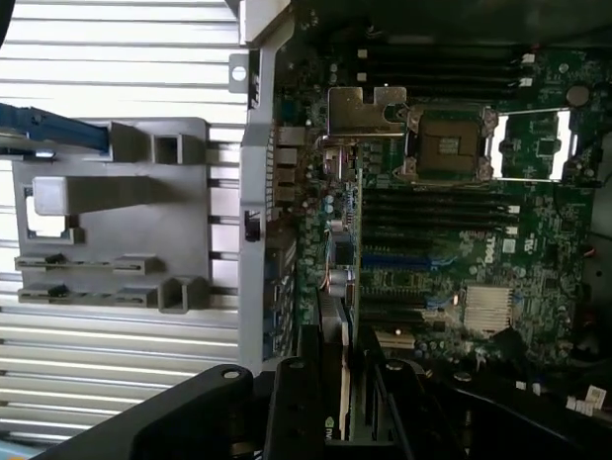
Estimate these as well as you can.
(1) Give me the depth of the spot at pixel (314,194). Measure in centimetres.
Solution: Close to 38.8 cm.
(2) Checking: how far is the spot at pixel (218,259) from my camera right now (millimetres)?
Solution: 427 mm from the camera.
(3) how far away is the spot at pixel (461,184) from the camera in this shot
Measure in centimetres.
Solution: It's 37.3 cm away.
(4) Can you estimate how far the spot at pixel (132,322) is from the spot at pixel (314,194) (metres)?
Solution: Around 0.257 m, point to point.
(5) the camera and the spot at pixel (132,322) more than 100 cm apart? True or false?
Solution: False.
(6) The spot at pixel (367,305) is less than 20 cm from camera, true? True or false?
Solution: False.
